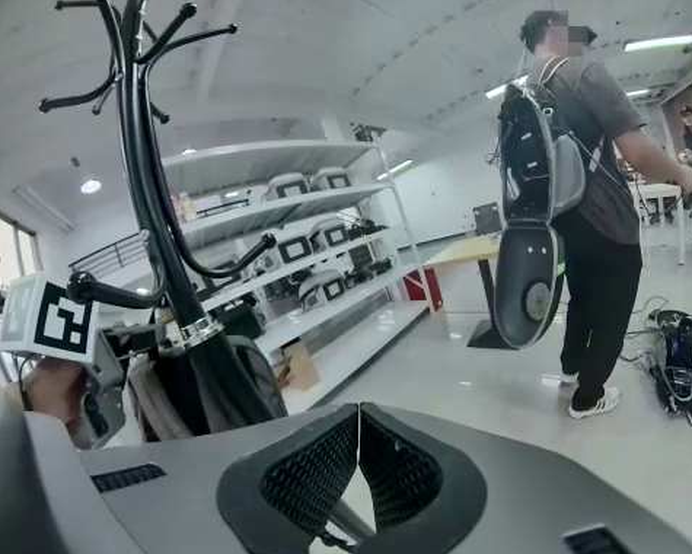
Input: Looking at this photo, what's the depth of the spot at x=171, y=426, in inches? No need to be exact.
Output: That's 9 in.
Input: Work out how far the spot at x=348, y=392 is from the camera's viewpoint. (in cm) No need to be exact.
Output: That's 152 cm.
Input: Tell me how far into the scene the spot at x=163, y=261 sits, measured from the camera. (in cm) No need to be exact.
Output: I'd say 21 cm.
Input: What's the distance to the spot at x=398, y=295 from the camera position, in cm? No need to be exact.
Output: Around 261 cm.
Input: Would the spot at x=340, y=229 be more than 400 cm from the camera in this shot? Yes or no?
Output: no
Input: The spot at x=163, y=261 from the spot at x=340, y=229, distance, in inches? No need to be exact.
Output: It's about 68 in.
